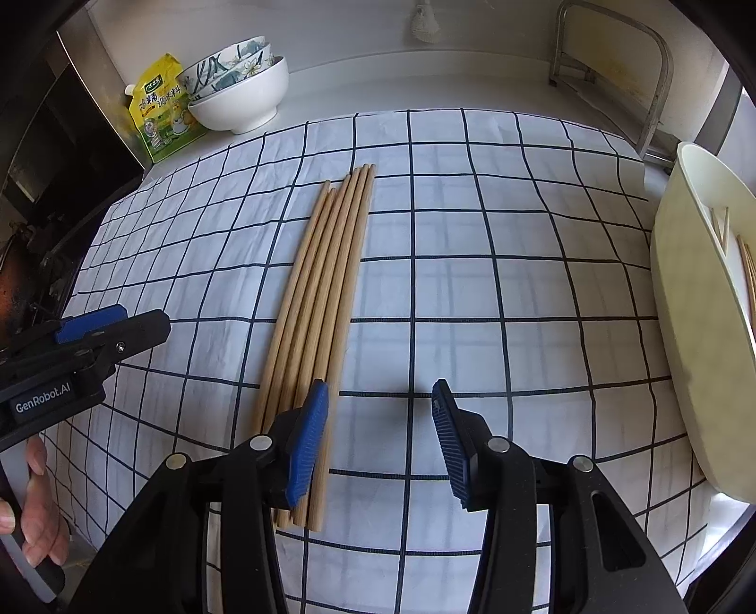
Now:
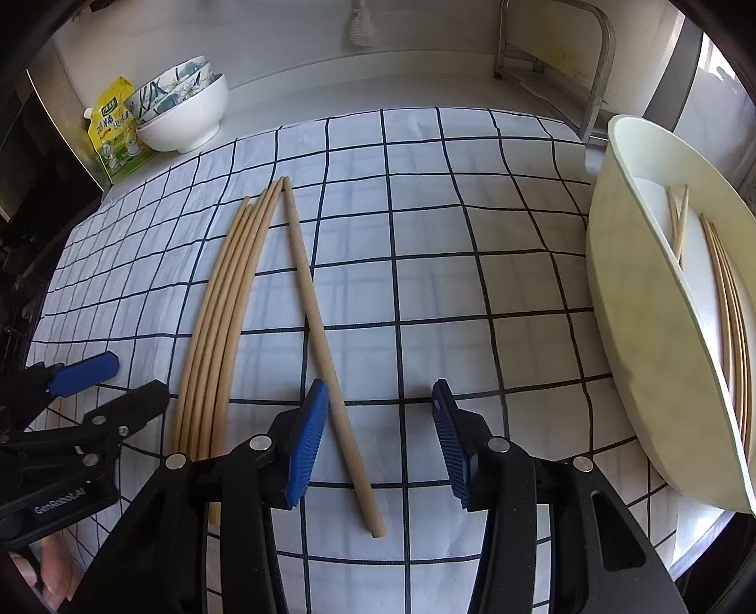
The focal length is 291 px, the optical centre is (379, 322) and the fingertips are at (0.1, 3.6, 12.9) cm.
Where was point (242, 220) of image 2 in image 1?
[326, 203]
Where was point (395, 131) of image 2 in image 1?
[476, 131]
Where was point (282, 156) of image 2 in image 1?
[361, 143]
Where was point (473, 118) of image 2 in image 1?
[547, 127]
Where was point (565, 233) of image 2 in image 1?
[632, 246]
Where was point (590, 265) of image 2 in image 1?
[656, 278]
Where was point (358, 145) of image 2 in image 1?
[440, 141]
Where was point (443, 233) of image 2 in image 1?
[535, 237]
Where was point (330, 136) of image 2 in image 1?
[412, 129]
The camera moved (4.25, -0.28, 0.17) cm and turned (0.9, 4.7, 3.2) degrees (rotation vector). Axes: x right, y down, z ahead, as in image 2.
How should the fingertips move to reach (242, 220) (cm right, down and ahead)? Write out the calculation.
Same point in image 1: (326, 203)
Lens distortion: too large to triangulate
Estimated depth ≈ 18.6 cm
Right of the camera ≈ -10.0 cm
Down from the camera ≈ -7.4 cm
Offset = (right, down, depth) - fingertips = (-10.0, -7.4, 18.6) - (0.1, 3.6, 12.9) = (-10.1, -11.0, 5.7) cm
Between the fingers? no
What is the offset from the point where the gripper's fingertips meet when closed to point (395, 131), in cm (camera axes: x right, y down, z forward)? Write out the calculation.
Same point in image 1: (476, 131)
Lens distortion: too large to triangulate
Estimated depth ≈ 20.0 cm
Right of the camera ≈ 1.3 cm
Down from the camera ≈ -15.6 cm
Offset = (right, down, depth) - fingertips = (1.3, -15.6, 20.0) - (0.1, 3.6, 12.9) = (1.2, -19.2, 7.1) cm
Between the fingers? no
